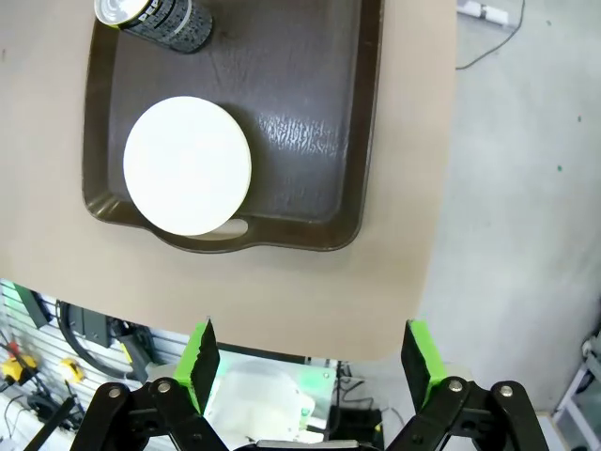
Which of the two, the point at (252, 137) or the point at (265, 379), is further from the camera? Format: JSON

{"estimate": "point at (265, 379)"}

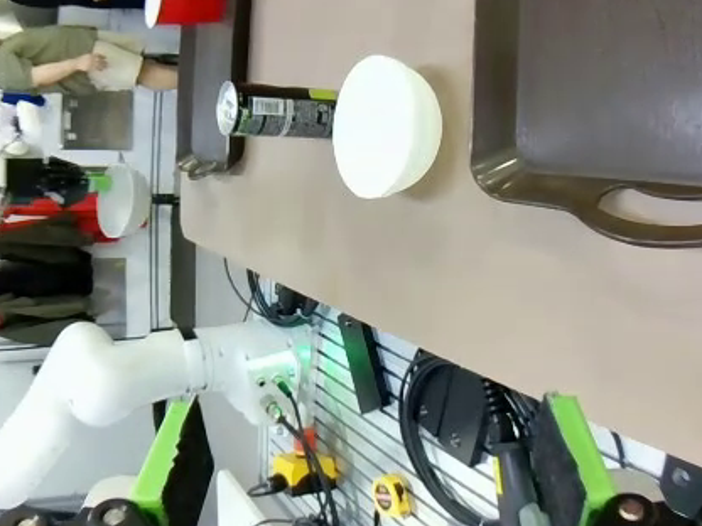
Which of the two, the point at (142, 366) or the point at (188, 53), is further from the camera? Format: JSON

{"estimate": "point at (188, 53)"}

